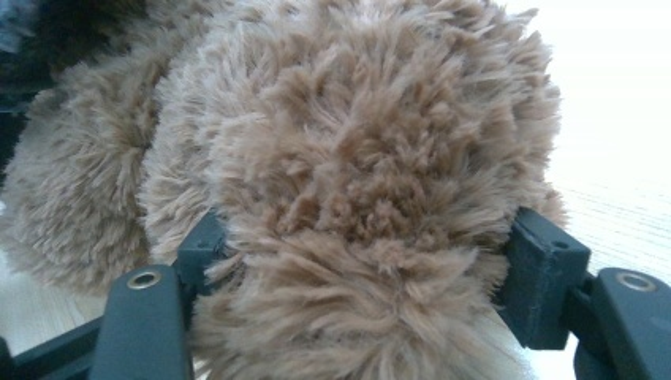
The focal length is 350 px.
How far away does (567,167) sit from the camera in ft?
0.511

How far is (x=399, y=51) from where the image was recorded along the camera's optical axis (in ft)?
0.238

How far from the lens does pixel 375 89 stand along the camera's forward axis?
72mm

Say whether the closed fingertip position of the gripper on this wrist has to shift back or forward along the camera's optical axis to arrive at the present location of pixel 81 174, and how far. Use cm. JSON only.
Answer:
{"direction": "forward", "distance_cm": 2.6}

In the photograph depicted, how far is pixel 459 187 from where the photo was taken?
74mm

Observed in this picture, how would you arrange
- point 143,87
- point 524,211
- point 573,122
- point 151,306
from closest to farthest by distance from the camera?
point 151,306
point 524,211
point 143,87
point 573,122

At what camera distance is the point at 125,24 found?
13.9cm

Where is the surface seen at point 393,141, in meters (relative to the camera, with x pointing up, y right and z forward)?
(0.010, 0.012, 0.070)

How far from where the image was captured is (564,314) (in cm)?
7.2

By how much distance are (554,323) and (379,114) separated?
0.191ft

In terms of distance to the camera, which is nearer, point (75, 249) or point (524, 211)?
point (524, 211)

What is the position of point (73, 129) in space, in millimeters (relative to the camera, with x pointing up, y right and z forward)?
(25, -108, 140)

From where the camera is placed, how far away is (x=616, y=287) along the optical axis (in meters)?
0.063

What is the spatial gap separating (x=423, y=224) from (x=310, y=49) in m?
0.045

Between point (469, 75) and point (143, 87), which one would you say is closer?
point (469, 75)

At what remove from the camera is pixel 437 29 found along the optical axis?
7.3cm

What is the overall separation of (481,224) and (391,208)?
0.021 m

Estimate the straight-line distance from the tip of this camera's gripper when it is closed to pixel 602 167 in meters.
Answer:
0.115

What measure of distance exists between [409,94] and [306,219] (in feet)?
0.111

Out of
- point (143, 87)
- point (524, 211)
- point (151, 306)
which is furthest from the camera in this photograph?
point (143, 87)

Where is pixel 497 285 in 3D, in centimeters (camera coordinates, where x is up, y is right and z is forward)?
(-2.2, 3.7, 7.9)

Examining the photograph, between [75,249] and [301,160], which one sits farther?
[75,249]

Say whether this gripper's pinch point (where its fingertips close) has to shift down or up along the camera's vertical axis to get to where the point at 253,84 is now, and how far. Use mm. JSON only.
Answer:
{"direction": "up", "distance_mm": 31}

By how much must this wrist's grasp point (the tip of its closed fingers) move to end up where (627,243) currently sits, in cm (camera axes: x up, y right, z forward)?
(-1.3, 9.8, 1.2)

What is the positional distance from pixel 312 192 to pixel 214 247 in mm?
24

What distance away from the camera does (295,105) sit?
7.4 cm

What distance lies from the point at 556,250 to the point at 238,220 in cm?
6.6
